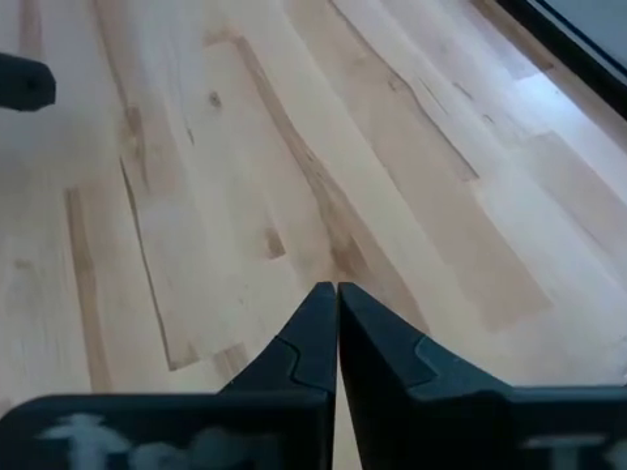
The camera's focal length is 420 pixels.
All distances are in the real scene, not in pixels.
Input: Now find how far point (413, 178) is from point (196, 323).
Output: 6.8 in
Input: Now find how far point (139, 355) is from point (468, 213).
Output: 8.7 in
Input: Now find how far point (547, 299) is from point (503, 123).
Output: 5.5 in
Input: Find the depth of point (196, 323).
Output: Estimated at 9.8 in.
